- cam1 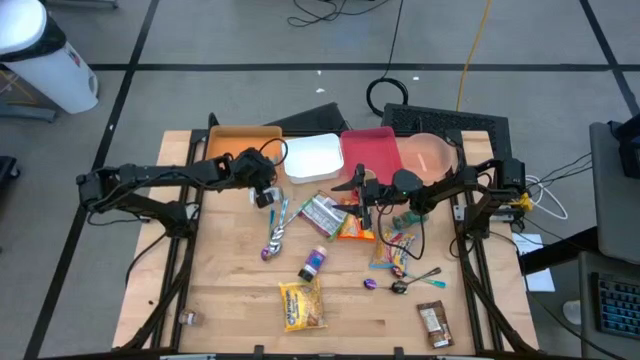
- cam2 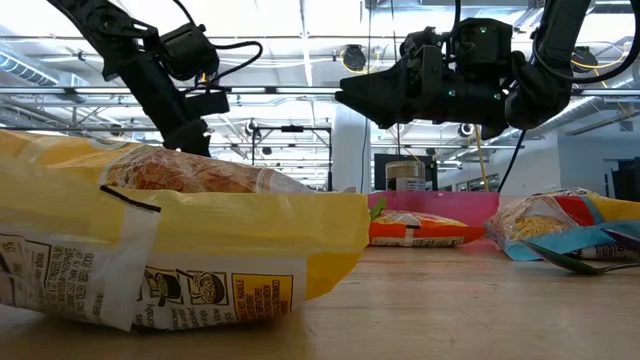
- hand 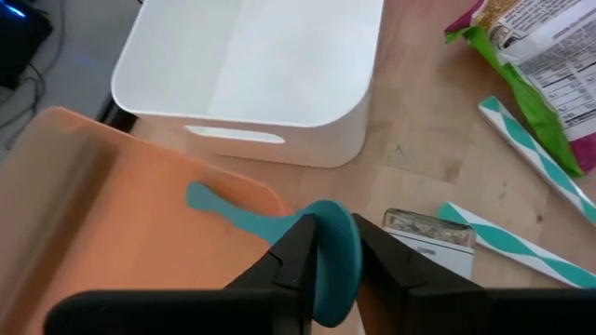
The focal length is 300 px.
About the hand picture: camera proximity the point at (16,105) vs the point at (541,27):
the point at (541,27)
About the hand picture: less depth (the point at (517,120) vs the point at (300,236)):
the point at (300,236)
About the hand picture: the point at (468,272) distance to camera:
0.130m
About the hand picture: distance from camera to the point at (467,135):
0.187m
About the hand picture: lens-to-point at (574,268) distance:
0.146m
